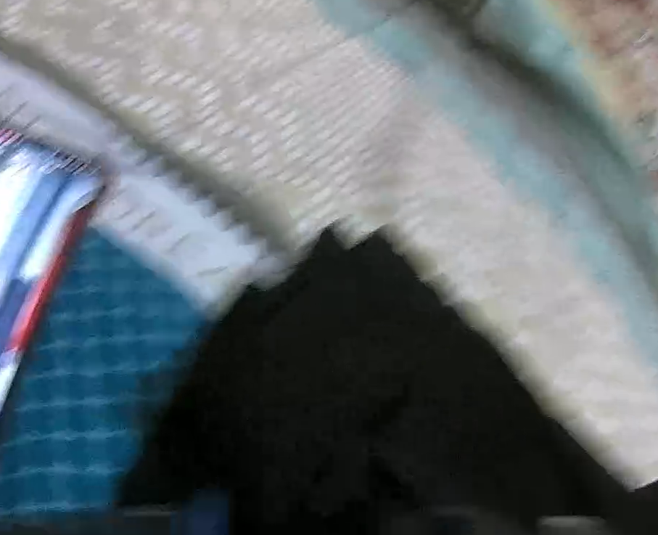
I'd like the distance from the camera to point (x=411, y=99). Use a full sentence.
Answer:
The camera's distance to point (x=411, y=99) comes out to 38.6 centimetres.
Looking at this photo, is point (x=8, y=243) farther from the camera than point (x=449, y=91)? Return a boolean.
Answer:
False
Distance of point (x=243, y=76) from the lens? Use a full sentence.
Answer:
Point (x=243, y=76) sits 27.6 centimetres from the camera.
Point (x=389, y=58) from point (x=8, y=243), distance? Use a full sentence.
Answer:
Between point (x=389, y=58) and point (x=8, y=243), the distance is 33.8 centimetres.
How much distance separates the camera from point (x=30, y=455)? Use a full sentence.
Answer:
From the lens, point (x=30, y=455) is about 12.2 centimetres away.
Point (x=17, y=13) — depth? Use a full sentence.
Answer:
In this image, the depth of point (x=17, y=13) is roughly 21.1 centimetres.
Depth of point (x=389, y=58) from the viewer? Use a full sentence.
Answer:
The camera is separated from point (x=389, y=58) by 41.0 centimetres.
